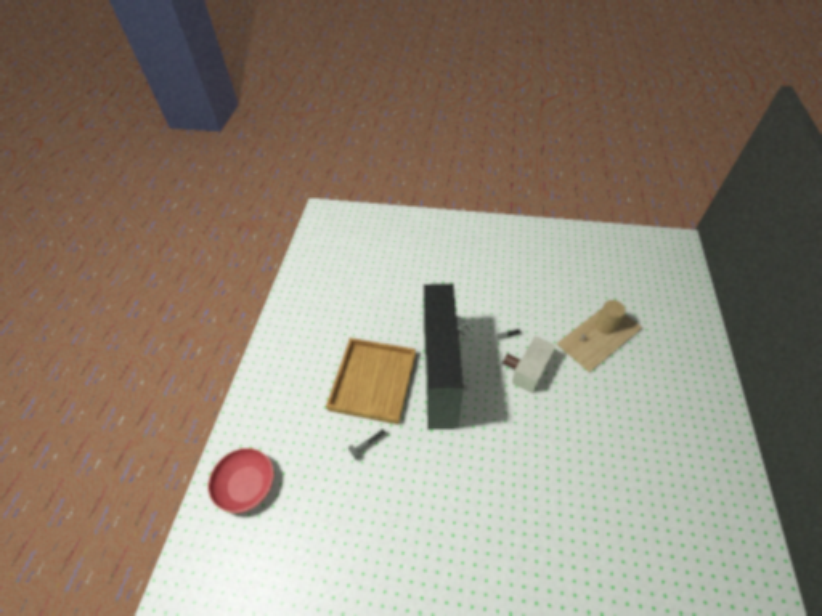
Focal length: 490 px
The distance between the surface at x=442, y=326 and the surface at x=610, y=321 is 386 mm.
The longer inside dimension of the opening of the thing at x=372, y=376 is 153 mm.
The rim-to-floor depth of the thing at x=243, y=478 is 30 mm.
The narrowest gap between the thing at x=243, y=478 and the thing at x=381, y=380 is 138 mm.
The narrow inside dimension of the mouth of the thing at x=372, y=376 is 134 mm.
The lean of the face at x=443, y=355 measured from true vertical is 90°.
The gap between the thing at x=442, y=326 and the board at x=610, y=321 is 224 mm.
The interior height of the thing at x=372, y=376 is 18 mm.
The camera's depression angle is 53°.
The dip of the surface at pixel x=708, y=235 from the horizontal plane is 90°.
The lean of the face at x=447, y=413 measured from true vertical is 0°.
